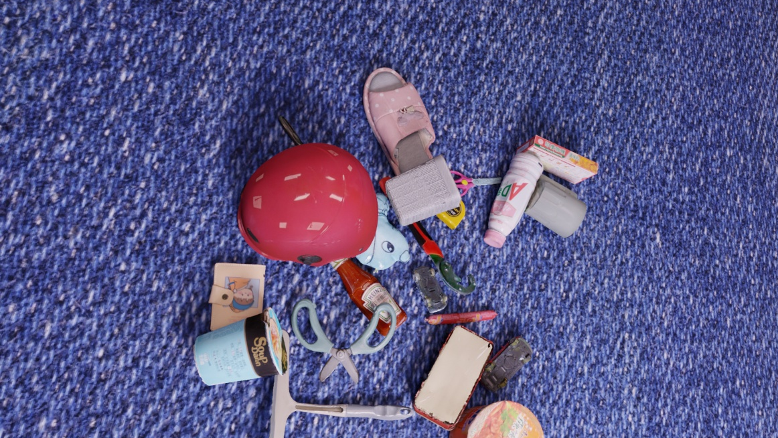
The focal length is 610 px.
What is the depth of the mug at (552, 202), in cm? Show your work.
Edges: (531, 195), (581, 223)
Actual size across the line of sight ≈ 11.8 cm
Size in pixels = √((581 − 531)² + (223 − 195)²) = 57 px
Depth = focal length × actual size / size in pixels = 610 × 11.8 / 57 = 126.3 cm
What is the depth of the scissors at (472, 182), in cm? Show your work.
Edges: (450, 171), (502, 179)
Actual size across the line of sight ≈ 10.6 cm
Size in pixels = √((502 − 450)² + (179 − 171)²) = 53 px
Depth = focal length × actual size / size in pixels = 610 × 10.6 / 53 = 122.0 cm
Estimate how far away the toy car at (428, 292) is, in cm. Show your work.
Edges: (420, 266), (441, 310)
Actual size across the line of sight ≈ 9.0 cm
Size in pixels = √((441 − 420)² + (310 − 266)²) = 49 px
Depth = focal length × actual size / size in pixels = 610 × 9.0 / 49 = 112.0 cm
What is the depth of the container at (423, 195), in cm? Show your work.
Edges: (392, 206), (453, 178)
Actual size across the line of sight ≈ 12.1 cm
Size in pixels = √((453 − 392)² + (206 − 178)²) = 67 px
Depth = focal length × actual size / size in pixels = 610 × 12.1 / 67 = 110.2 cm
